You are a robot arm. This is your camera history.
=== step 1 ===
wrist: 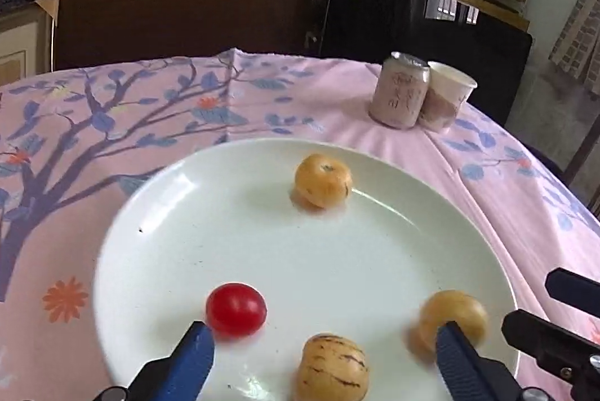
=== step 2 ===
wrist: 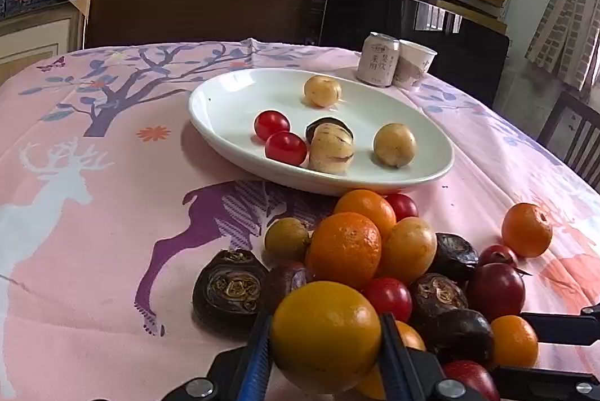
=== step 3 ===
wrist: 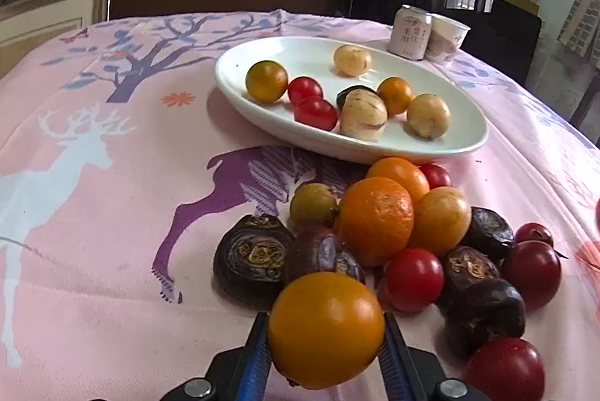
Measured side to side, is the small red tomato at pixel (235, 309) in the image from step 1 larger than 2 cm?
yes
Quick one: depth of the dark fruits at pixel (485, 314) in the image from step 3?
13.5 cm
